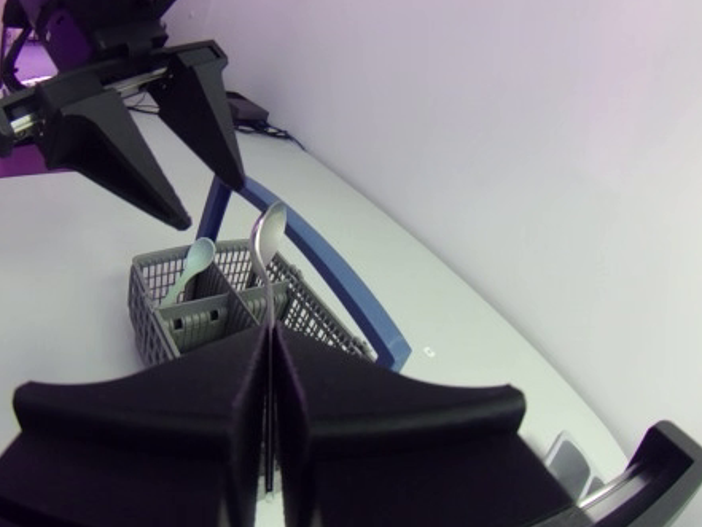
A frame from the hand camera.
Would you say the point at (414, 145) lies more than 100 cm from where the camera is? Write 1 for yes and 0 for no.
0
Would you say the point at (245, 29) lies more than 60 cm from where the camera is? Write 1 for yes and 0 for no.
1
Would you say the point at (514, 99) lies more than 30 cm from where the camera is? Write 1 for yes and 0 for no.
1
